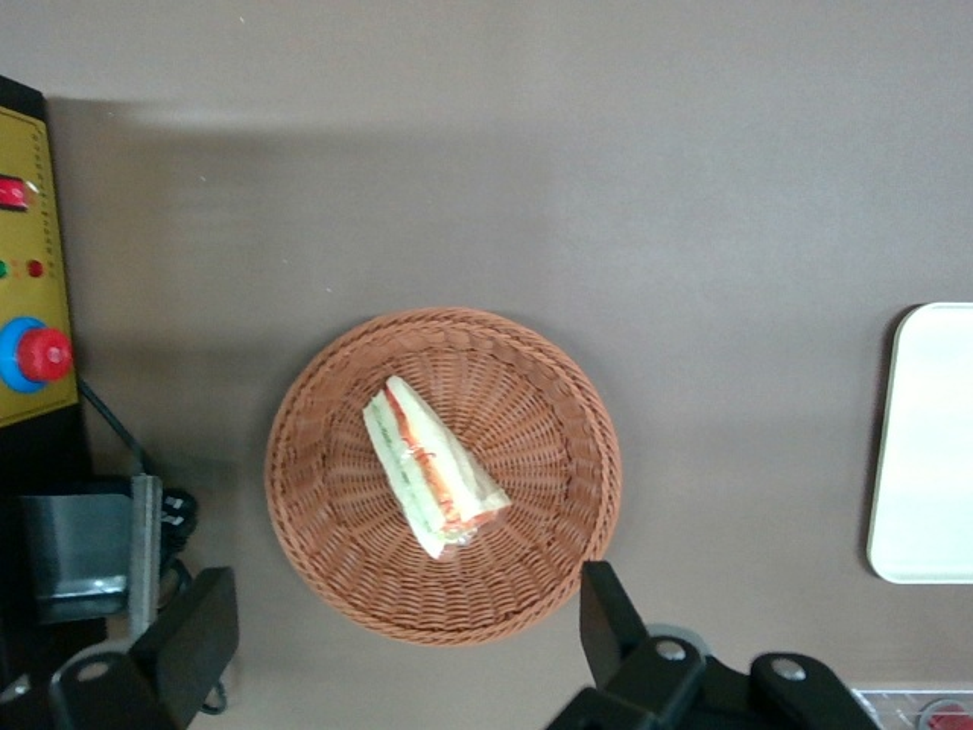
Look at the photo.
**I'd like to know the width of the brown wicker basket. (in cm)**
~29.2cm

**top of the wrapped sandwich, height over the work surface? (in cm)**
~13.0cm

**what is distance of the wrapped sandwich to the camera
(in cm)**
~42.7cm

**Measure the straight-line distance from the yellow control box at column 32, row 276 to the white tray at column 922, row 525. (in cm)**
~80.5cm

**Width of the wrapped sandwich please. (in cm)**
~6.1cm

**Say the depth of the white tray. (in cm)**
~55.1cm

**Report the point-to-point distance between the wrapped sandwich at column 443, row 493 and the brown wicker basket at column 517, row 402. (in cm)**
~12.2cm

